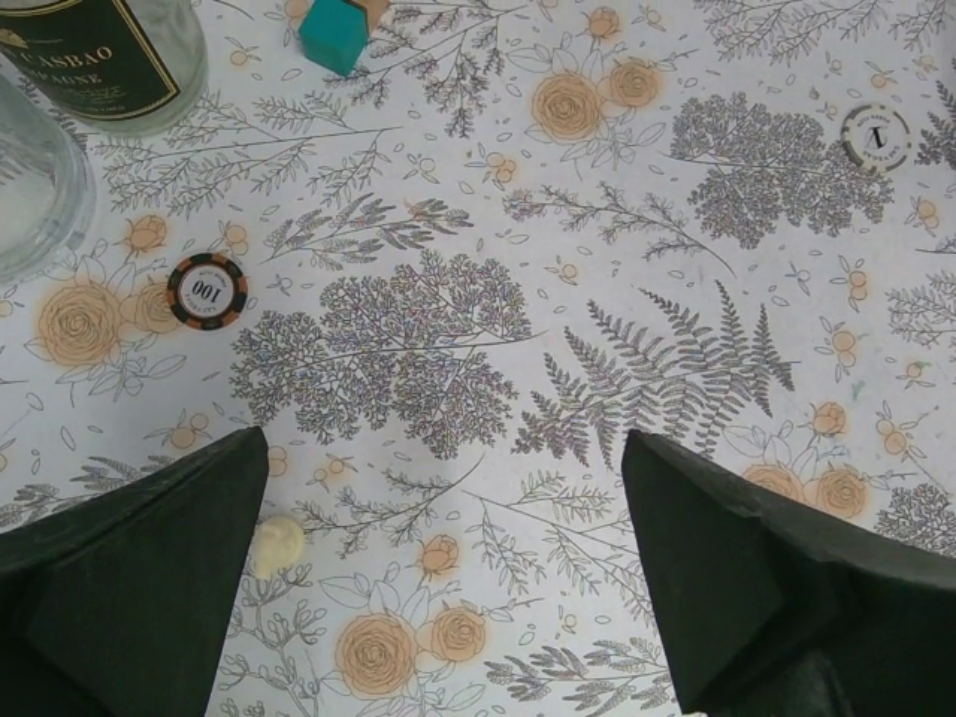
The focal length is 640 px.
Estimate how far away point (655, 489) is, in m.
0.129
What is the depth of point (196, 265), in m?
0.324
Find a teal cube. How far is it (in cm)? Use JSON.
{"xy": [345, 30], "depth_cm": 32.1}
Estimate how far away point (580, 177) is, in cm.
34.7
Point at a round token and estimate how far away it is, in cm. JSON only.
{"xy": [205, 283], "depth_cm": 32.3}
